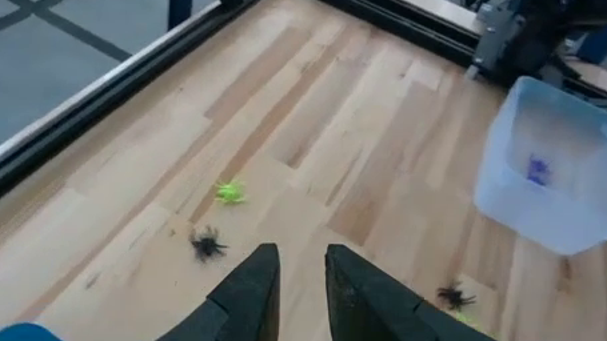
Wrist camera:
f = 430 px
Query: Would pixel <530, 192> be more than 80 centimeters from the camera in this shot?
Result: No.
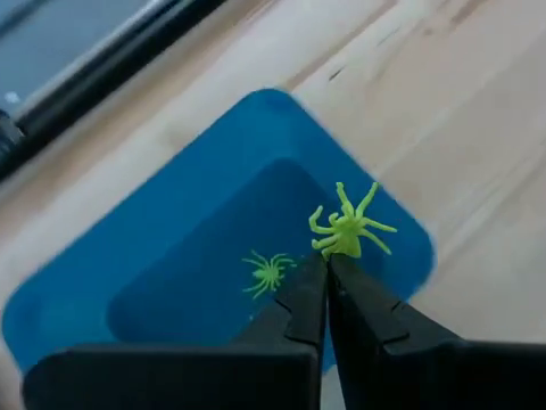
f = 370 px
Query: Would pixel <104, 74> be more than 70 centimeters from the camera in this shot?
Result: No.
